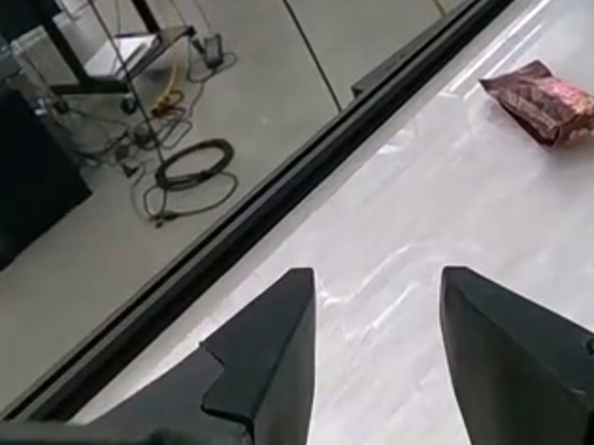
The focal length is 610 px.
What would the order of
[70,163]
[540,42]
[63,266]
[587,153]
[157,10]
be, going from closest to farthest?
[587,153] → [540,42] → [63,266] → [70,163] → [157,10]

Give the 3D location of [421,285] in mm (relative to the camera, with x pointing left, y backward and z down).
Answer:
(-61, -296, 30)

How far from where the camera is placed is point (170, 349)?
33.1 cm

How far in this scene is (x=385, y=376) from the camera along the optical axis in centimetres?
26.7

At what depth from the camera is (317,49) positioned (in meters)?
2.55

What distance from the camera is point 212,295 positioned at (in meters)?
0.35

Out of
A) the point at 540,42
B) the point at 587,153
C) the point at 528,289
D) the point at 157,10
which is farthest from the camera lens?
the point at 157,10

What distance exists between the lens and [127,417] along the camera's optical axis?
0.06 m

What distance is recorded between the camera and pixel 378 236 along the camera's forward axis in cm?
33.4

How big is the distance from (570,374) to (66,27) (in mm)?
3197

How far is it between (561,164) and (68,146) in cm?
239.5

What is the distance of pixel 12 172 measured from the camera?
2.15m

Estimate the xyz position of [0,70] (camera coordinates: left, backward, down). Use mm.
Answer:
(1077, -2244, -555)

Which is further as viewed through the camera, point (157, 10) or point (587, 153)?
point (157, 10)

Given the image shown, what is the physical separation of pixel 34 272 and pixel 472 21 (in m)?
1.92

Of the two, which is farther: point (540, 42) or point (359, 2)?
point (359, 2)

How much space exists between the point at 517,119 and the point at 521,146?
20mm

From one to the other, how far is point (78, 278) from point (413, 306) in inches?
71.32

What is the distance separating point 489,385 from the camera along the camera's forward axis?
0.08m

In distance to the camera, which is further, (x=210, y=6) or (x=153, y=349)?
(x=210, y=6)

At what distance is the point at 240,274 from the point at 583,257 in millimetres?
182

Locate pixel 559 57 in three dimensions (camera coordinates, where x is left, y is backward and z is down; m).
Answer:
(-0.176, -0.398, -0.111)

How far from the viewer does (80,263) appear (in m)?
2.00
